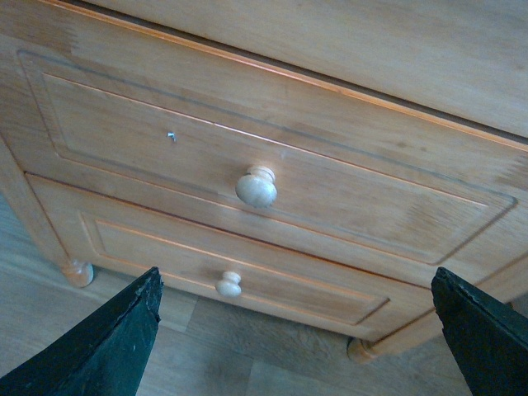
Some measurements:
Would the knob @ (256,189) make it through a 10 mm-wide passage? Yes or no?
no
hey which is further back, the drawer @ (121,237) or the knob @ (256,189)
drawer
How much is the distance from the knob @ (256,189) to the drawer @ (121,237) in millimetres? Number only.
181
